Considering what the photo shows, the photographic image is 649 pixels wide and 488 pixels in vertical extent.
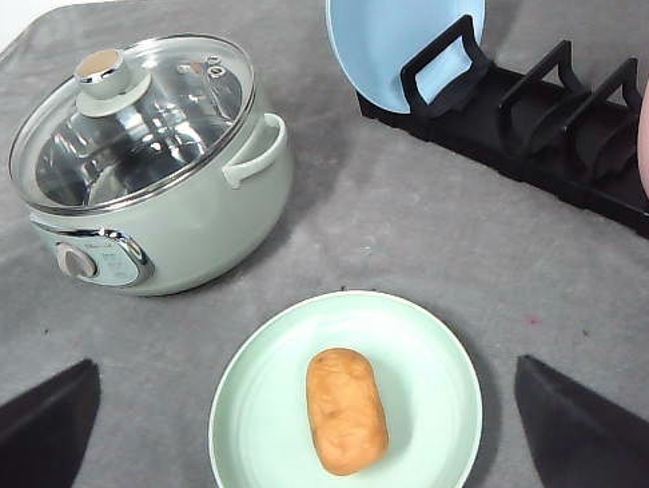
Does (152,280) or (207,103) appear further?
(207,103)

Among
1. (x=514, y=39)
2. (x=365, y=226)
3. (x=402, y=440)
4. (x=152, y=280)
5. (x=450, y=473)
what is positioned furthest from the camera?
(x=514, y=39)

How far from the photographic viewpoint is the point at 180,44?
0.598 meters

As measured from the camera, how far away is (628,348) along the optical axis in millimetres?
445

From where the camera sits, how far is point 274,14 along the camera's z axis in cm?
88.1

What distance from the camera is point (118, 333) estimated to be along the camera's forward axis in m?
0.568

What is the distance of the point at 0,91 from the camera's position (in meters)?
0.939

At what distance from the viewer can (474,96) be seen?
0.641 m

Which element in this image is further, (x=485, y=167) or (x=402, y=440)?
(x=485, y=167)

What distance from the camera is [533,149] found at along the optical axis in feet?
1.838

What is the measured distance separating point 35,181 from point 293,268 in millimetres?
247

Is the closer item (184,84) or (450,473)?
(450,473)

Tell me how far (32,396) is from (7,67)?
3.454 feet

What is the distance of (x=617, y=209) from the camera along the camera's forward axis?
50.2 centimetres

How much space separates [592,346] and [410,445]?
0.499 ft

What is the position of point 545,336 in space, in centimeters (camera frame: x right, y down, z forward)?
(16.7, 7.0, 46.5)

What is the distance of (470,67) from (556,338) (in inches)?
12.69

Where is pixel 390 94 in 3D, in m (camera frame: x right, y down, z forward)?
(0.068, -0.155, 0.625)

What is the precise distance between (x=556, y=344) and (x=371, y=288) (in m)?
0.154

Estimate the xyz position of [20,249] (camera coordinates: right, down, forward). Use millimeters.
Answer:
(-346, 6, 682)

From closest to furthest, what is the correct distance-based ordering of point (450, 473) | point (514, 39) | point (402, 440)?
point (450, 473) < point (402, 440) < point (514, 39)

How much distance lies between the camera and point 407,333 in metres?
0.483

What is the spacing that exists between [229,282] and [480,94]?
32.9 cm
